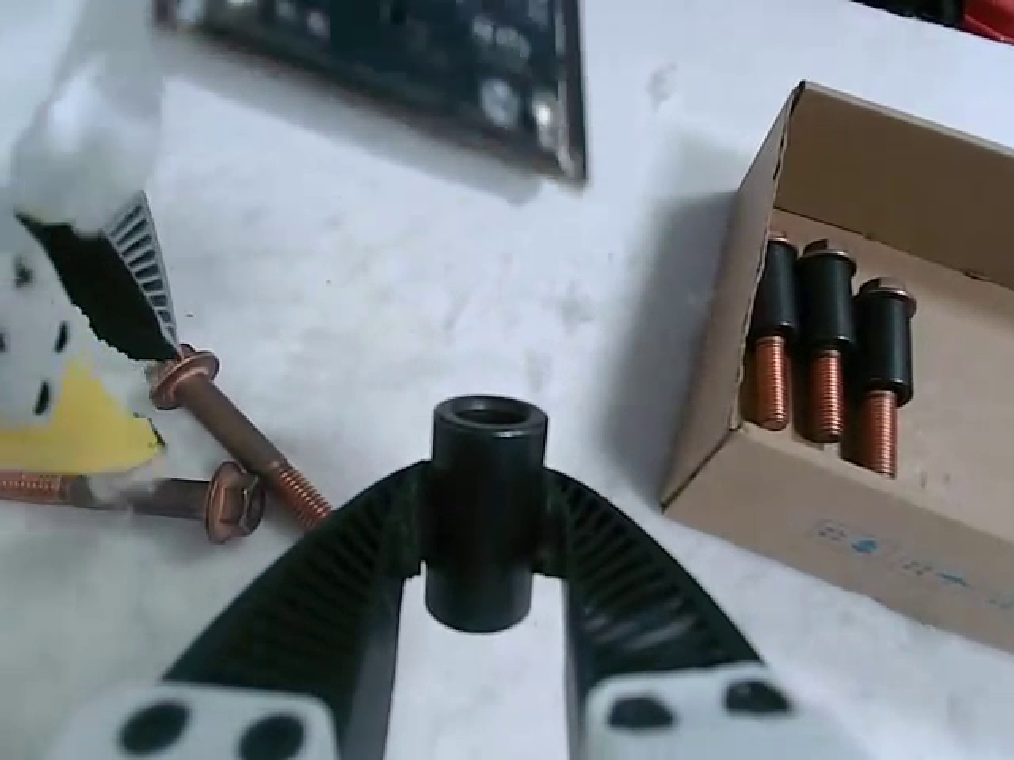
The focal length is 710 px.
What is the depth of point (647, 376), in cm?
22.9
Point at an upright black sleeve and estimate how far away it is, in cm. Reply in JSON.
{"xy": [490, 459], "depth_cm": 11.8}
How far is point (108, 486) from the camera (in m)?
0.181
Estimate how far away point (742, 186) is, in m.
0.269
